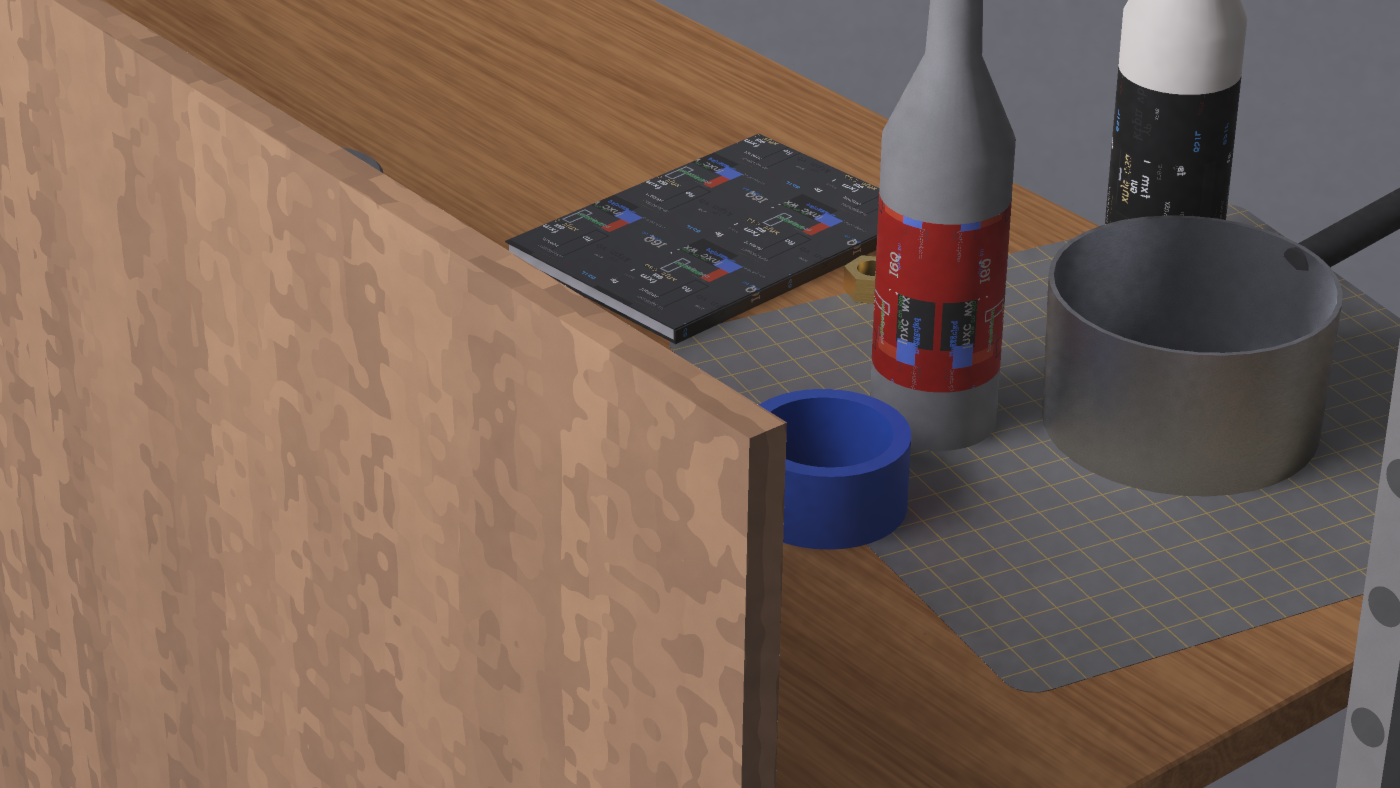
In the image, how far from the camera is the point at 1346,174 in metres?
3.608

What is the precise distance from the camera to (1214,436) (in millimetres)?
1823

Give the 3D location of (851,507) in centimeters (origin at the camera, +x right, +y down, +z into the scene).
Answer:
(8.4, 6.3, 178.0)

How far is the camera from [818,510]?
177.9cm

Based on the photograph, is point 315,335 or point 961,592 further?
point 961,592

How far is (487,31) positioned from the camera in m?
2.392

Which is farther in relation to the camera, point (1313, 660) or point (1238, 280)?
point (1238, 280)

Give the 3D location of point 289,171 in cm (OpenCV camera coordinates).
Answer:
(-19.5, -10.6, 152.4)

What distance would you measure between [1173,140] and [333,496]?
64.2 centimetres

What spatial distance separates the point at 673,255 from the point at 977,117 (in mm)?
333

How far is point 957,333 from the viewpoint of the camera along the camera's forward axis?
1845 mm

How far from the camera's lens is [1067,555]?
1790 millimetres

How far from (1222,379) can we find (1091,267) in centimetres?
15.8

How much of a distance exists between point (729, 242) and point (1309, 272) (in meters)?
0.388

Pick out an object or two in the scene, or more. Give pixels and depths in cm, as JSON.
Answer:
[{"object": "book", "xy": [709, 237], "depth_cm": 208.9}]

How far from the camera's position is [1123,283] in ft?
6.407

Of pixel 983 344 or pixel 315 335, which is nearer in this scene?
pixel 315 335

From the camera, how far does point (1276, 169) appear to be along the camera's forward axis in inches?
142.38
